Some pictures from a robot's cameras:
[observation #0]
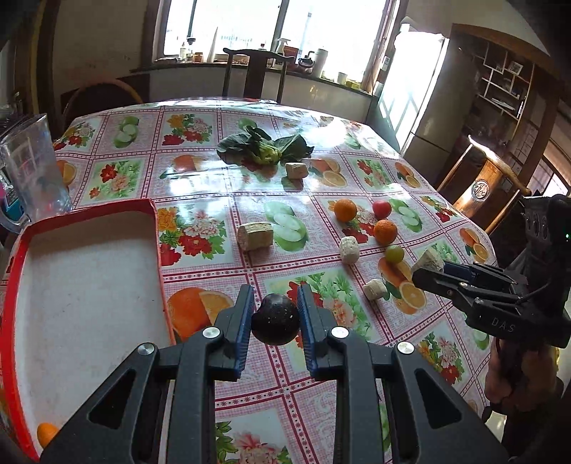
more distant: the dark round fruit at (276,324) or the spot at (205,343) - The dark round fruit at (276,324).
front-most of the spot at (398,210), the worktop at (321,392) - The worktop at (321,392).
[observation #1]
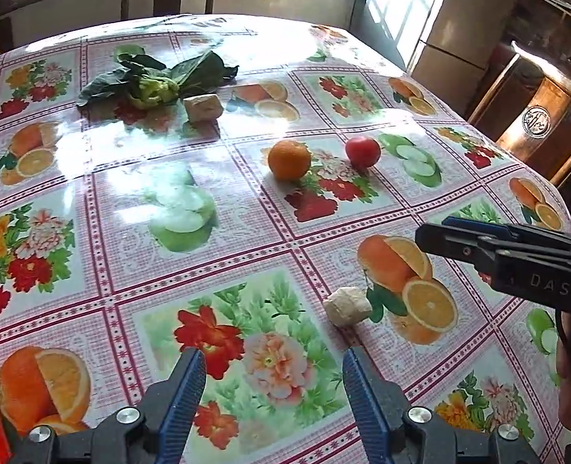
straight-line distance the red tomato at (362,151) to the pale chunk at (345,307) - 6.6 inches.
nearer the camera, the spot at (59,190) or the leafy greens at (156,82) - The spot at (59,190).
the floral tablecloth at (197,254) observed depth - 7.6 inches.
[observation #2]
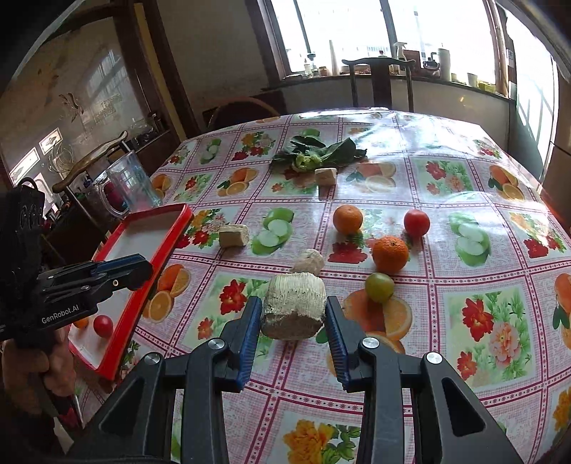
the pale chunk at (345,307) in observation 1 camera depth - 6.6 inches.
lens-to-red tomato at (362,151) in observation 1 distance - 11.1 inches.
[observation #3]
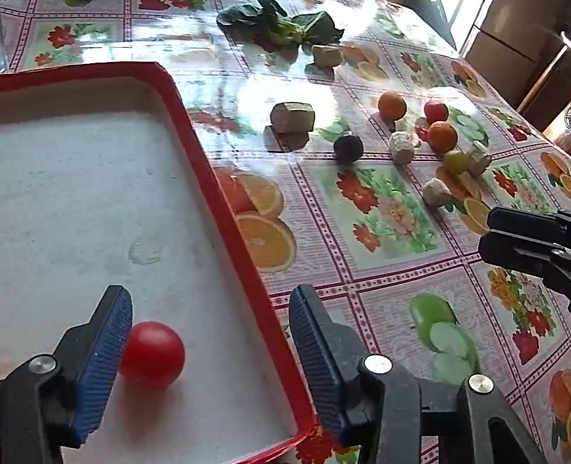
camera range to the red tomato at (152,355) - 5.7 inches.
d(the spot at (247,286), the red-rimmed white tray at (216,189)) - 2.4 inches.
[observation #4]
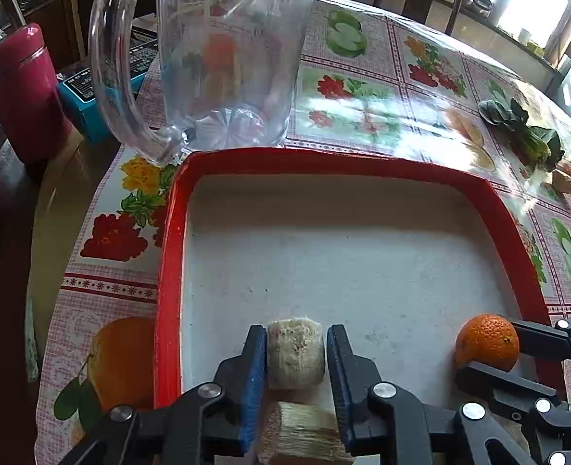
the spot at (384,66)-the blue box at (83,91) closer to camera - The blue box at (83,91).
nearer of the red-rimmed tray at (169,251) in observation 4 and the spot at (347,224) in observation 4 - The red-rimmed tray at (169,251) in observation 4.
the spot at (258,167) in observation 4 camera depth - 6.3 inches.
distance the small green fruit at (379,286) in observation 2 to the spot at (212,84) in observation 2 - 78.4 inches.
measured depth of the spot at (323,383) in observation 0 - 6.1 inches.
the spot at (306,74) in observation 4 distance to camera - 10.0 inches.
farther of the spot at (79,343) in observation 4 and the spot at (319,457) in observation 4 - The spot at (79,343) in observation 4.
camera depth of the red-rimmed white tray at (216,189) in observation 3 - 8.5 inches.
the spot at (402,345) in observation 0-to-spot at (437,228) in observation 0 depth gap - 10.7 inches.
